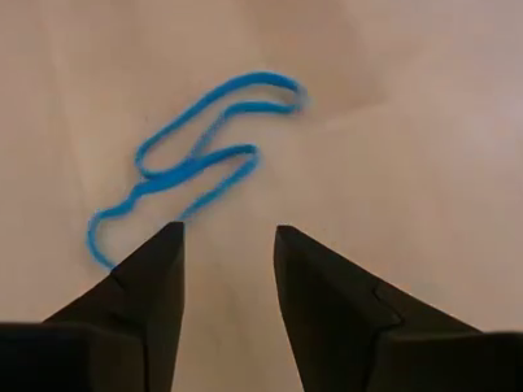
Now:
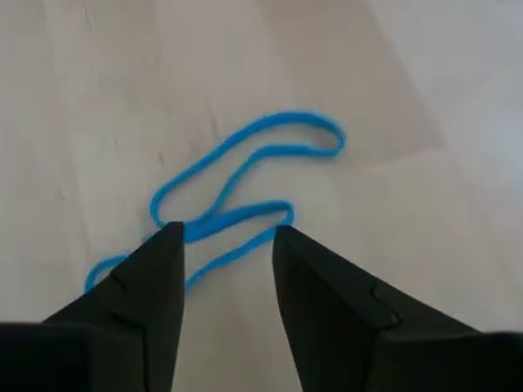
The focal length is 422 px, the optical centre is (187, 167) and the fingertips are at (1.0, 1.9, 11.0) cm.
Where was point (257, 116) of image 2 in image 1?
[228, 77]
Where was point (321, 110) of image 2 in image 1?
[284, 72]
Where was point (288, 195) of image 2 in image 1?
[256, 141]
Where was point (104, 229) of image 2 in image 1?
[95, 177]
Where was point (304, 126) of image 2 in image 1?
[270, 86]
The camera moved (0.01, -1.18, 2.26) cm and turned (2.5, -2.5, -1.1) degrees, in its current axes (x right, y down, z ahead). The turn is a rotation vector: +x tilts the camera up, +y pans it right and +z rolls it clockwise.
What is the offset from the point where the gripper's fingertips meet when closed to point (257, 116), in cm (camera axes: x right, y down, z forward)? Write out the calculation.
Same point in image 1: (228, 77)
Lens distortion: small
Corrected for the turn = (228, 77) rotated by (-2.5, 2.5, 1.1) degrees = (248, 97)
Parallax in y = 97 - 116 = -19 px
Pixels from centre = 97 - 167 = -70 px
Depth = (focal length * move down - pixels from centre * move ahead) / parallax = (422 * (-1.18) - (-70) * 2.26) / (-19) = (-497.96 - (-158.2)) / (-19) = -339.76 / (-19) = 17.9 cm
Right of the camera = (x - centre x) * depth / focal length = (257 - 187) * 17.9 / 422 = 3.0 cm
Down from the camera = (y - centre y) * depth / focal length = (116 - 167) * 17.9 / 422 = -2.2 cm
From the fingertips = (right, down, depth) - fingertips = (3.0, -2.2, 17.9) - (1.0, 1.9, 11.0) = (2.0, -4.1, 6.9) cm
Between the fingers? no
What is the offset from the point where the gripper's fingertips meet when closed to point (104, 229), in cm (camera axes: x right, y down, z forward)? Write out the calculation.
Same point in image 1: (95, 177)
Lens distortion: small
Corrected for the turn = (95, 177) rotated by (-2.5, 2.5, 1.1) degrees = (114, 194)
Parallax in y = 194 - 229 = -35 px
Pixels from centre = 194 - 167 = 27 px
Depth = (focal length * move down - pixels from centre * move ahead) / parallax = (422 * (-1.18) - 27 * 2.26) / (-35) = (-497.96 - 61.02) / (-35) = -558.98 / (-35) = 16.0 cm
Right of the camera = (x - centre x) * depth / focal length = (104 - 187) * 16.0 / 422 = -3.1 cm
Down from the camera = (y - centre y) * depth / focal length = (229 - 167) * 16.0 / 422 = 2.4 cm
From the fingertips = (right, down, depth) - fingertips = (-3.1, 2.4, 16.0) - (1.0, 1.9, 11.0) = (-4.1, 0.5, 5.0) cm
Between the fingers? no
